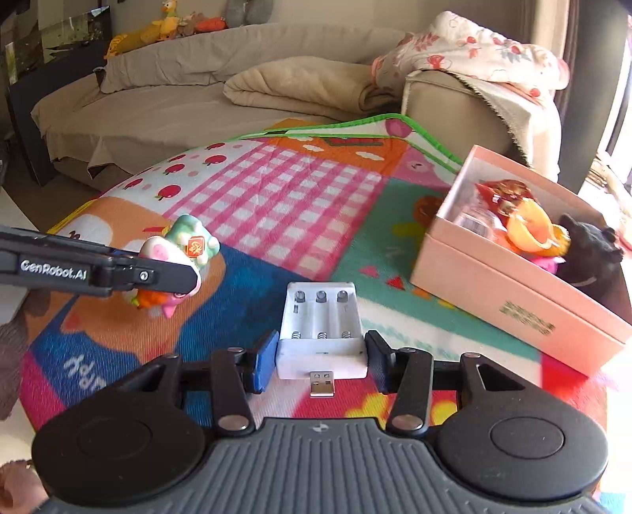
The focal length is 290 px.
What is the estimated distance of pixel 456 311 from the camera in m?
0.210

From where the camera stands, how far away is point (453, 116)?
0.372m

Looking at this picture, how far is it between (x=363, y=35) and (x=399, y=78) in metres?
0.564

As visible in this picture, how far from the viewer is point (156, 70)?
1204 mm

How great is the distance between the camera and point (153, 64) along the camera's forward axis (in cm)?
119.1

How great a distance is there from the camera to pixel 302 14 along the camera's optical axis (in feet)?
3.122

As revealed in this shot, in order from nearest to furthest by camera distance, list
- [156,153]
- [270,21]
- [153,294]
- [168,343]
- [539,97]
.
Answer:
[153,294]
[168,343]
[539,97]
[156,153]
[270,21]

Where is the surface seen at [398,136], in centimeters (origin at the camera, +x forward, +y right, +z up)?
(42.6, 12.5, 20.7)

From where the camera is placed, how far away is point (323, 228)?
0.893 ft

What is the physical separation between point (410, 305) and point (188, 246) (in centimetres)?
16.1

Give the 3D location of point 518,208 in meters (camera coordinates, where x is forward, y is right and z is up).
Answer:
(0.212, 0.173, 0.051)

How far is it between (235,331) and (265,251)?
0.080m

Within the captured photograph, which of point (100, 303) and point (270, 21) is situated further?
point (270, 21)

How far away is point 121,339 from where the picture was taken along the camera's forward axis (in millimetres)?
179

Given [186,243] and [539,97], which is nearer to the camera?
[186,243]

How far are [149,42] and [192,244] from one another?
1.975 meters

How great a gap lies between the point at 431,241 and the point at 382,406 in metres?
0.111

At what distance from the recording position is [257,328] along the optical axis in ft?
0.646

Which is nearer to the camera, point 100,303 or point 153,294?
point 153,294

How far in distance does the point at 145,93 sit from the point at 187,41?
1.143 ft

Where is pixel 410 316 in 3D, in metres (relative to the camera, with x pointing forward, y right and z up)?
(0.207, 0.066, -0.037)

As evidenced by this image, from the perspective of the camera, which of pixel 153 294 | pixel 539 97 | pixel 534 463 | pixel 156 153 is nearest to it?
pixel 534 463

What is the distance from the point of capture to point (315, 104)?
0.644m
